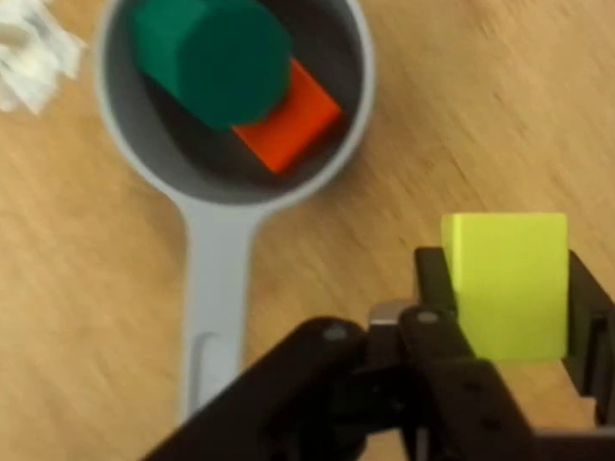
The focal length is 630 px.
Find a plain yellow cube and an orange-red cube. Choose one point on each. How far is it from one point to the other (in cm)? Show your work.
Plain yellow cube: at (511, 287), depth ≈ 15.1 cm
Orange-red cube: at (292, 121), depth ≈ 21.5 cm
Gap in the image plane ≈ 8.0 cm
Depth gap = 21.5 - 15.1 = 6.4 cm
Straight-line distance = sqrt(gap in the image plane^2 + depth gap^2) = sqrt(8.0^2 + 6.4^2) = 10.2 cm
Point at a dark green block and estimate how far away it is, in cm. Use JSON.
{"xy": [215, 52], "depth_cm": 18.2}
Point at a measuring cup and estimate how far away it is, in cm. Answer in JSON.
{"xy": [228, 207], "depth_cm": 19.1}
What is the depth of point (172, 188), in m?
0.192
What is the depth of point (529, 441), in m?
0.084
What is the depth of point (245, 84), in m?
0.193
